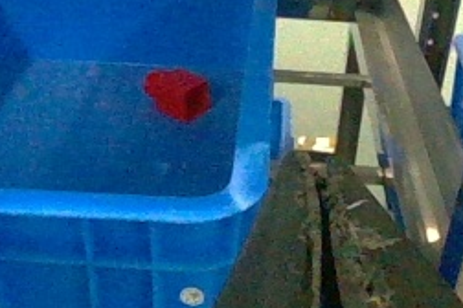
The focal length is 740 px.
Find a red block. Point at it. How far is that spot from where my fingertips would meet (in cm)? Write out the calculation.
Where the fingertips would meet: pixel (300, 214), depth ≈ 10.1 cm
Red block: pixel (175, 92), depth ≈ 64.0 cm
Forward = object depth - fingertip depth = 64.0 - 10.1 = 53.9 cm
Right of the fingertips ≈ -6.1 cm
Down from the fingertips ≈ 1.6 cm
Total distance = √(forward² + right² + down²) = √(53.9² + (-6.1)² + 1.6²) = 54.3 cm
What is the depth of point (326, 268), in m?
0.079
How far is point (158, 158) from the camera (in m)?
0.600
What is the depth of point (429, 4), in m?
1.035
